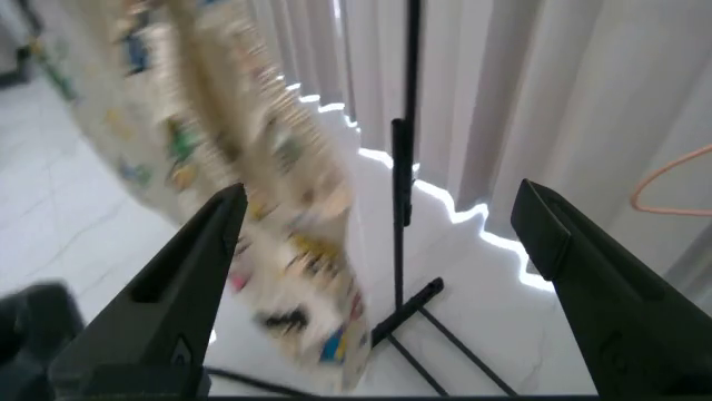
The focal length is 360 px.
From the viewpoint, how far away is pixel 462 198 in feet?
4.219

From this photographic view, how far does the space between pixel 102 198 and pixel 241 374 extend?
3.887 feet

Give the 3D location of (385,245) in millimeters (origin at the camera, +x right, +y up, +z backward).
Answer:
(129, -178, -1308)

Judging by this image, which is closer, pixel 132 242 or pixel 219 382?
pixel 219 382

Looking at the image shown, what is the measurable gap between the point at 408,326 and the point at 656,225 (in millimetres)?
681

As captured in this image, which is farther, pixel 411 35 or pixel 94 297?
pixel 94 297

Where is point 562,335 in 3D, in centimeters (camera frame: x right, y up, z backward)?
(60.7, -39.9, -100.9)

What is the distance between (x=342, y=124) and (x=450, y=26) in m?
0.909

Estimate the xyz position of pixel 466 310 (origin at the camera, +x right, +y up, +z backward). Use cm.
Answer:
(36.2, -35.2, -110.5)

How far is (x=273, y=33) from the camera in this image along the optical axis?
1.908 metres

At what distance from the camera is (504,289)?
112.7cm

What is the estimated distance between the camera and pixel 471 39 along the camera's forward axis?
0.943 meters

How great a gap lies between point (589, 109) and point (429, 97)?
1.637ft

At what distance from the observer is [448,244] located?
126.9cm

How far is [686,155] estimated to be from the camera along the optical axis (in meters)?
0.688

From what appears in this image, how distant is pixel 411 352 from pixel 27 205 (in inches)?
78.21

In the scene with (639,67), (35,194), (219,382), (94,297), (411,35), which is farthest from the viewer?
(35,194)

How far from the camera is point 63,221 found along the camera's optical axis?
5.414 ft

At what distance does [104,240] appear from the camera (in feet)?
4.935

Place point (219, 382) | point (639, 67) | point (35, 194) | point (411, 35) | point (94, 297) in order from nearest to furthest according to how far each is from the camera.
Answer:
1. point (411, 35)
2. point (639, 67)
3. point (219, 382)
4. point (94, 297)
5. point (35, 194)

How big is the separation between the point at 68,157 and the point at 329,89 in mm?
1520

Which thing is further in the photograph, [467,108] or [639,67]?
[467,108]

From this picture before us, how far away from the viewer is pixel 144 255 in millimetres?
1399
